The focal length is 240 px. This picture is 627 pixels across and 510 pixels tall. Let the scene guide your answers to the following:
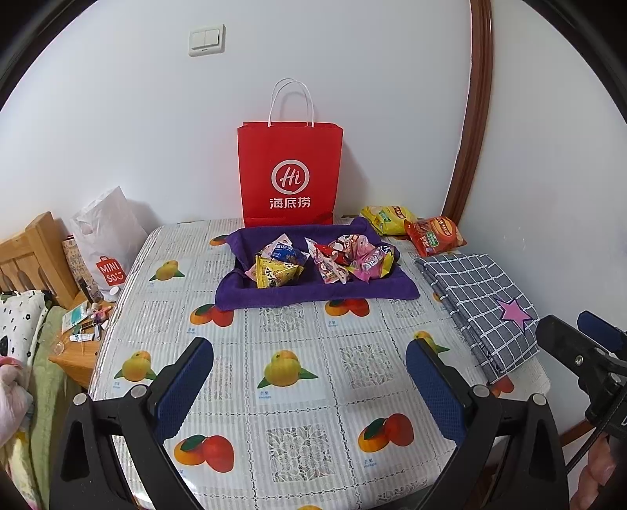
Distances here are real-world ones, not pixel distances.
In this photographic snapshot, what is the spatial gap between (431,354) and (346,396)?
0.259 meters

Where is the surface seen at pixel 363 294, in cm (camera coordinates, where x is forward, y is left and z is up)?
(45.0, -10.2, -4.1)

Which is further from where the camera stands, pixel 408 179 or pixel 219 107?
pixel 408 179

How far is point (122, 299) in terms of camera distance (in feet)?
1.315

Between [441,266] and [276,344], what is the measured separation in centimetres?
41.7

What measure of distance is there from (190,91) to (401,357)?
0.741 m

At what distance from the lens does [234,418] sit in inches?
10.65

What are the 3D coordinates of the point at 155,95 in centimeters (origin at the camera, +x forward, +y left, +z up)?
(39.0, 39.1, 45.1)

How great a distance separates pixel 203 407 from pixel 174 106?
65.7 centimetres

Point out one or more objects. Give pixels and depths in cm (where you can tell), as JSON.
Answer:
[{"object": "cluttered nightstand", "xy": [78, 337]}, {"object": "red paper bag", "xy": [290, 172], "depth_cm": 50.3}, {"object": "table", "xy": [298, 392], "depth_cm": 31.1}, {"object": "white plastic bag", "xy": [108, 239], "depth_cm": 45.9}, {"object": "yellow chip bag", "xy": [386, 217], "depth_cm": 62.6}, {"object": "purple towel", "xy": [314, 292], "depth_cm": 43.0}]

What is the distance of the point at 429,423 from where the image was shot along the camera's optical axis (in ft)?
0.893

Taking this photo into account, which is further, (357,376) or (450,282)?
(450,282)

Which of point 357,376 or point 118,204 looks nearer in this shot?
point 357,376

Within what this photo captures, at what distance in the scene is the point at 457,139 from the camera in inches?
23.91

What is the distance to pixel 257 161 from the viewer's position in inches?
18.62

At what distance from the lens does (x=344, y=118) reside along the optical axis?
541 millimetres

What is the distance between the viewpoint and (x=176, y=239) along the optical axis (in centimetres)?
57.1

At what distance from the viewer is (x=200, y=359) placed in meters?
0.096
